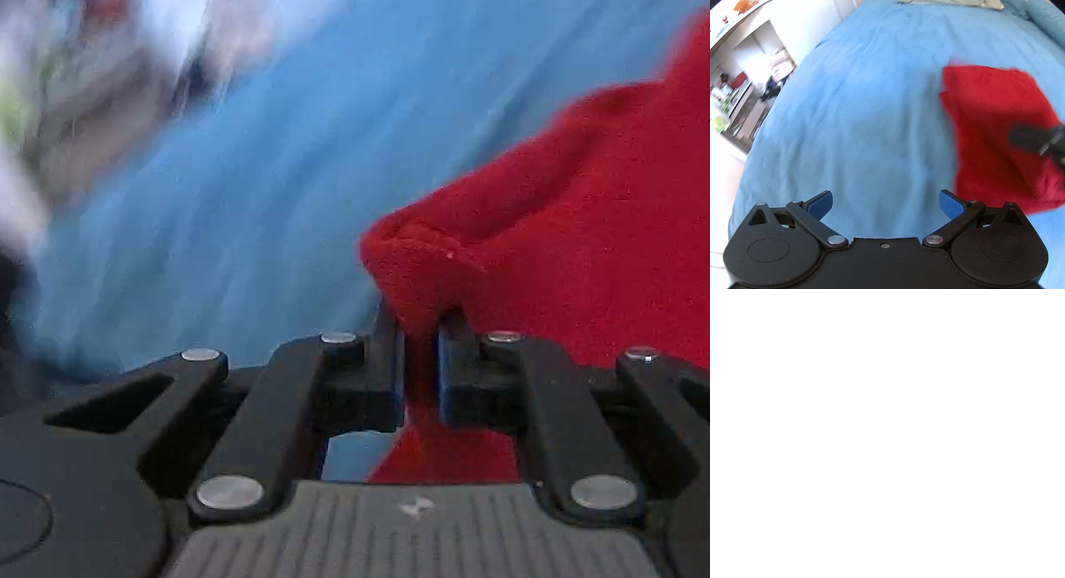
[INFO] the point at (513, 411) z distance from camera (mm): 96
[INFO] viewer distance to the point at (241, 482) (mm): 66
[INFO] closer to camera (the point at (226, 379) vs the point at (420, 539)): point at (420, 539)
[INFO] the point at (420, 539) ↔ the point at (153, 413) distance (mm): 40
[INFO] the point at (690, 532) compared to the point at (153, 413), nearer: point at (690, 532)
